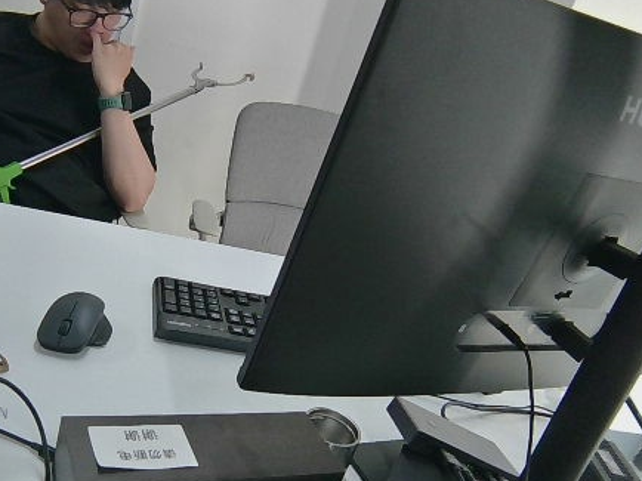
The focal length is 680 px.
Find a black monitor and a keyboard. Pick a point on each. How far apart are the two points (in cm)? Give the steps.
Black monitor: at (515, 130), depth ≈ 45.8 cm
Keyboard: at (194, 313), depth ≈ 84.9 cm
Difference across the image ≈ 27.0 cm
Depth difference = 84.9 - 45.8 = 39.1 cm
Straight-line distance = sqrt(difference across the image^2 + depth difference^2) = sqrt(27.0^2 + 39.1^2) = 47.5 cm
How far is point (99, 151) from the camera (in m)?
1.446
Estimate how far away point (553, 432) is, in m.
0.561
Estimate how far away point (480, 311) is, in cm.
55.0
